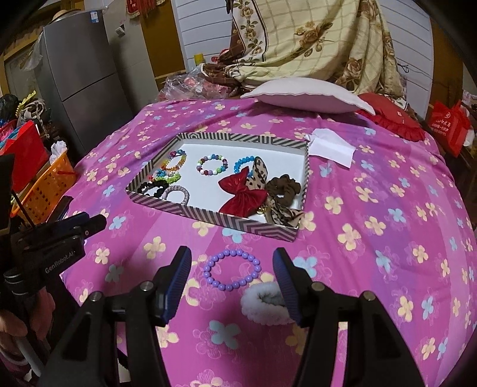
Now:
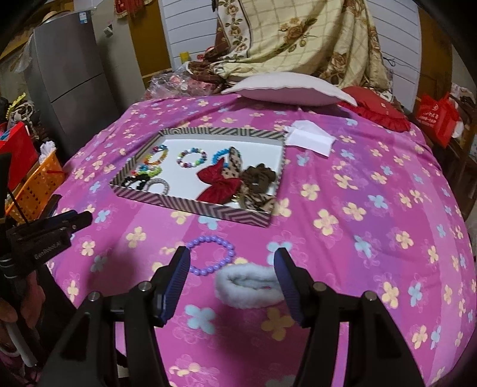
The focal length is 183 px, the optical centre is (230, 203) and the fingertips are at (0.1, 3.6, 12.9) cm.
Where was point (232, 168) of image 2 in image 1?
[258, 179]
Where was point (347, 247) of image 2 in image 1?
[369, 262]
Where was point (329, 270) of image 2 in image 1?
[352, 286]
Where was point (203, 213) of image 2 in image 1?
[227, 226]
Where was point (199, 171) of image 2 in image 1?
[221, 179]
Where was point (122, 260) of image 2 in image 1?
[139, 271]
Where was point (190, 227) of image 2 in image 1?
[214, 239]
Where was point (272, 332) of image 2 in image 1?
[296, 346]
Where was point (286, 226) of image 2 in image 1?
[311, 240]
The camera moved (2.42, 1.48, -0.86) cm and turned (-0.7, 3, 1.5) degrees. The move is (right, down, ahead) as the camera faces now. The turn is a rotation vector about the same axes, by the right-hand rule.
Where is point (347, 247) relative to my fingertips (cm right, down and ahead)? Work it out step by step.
Match in image 1: (369, 262)
Lens distortion: too large to triangulate
Depth ≈ 21.5 cm
Right of the camera ≈ 16.7 cm
Down from the camera ≈ 6.2 cm
From the fingertips = (right, down, depth) - fingertips = (16.7, 6.2, 21.5) - (0.1, 3.6, 12.9) = (16.6, 2.6, 8.6) cm
Between the fingers? no
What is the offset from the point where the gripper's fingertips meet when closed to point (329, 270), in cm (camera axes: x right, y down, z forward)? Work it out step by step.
Match in image 1: (352, 286)
Lens distortion: too large to triangulate
Depth ≈ 19.9 cm
Right of the camera ≈ 12.8 cm
Down from the camera ≈ 8.6 cm
From the fingertips = (right, down, depth) - fingertips = (12.8, 8.6, 19.9) - (0.1, 3.6, 12.9) = (12.7, 5.0, 7.0) cm
Between the fingers? no
